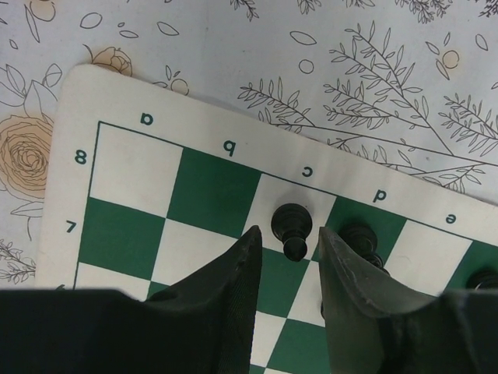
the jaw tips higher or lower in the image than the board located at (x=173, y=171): Lower.
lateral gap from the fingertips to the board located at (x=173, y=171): Left: 5.4 centimeters.
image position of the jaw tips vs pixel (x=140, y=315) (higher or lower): Higher.
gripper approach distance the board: 2.4 centimeters.
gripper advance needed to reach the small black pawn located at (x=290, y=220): 0.7 centimeters.
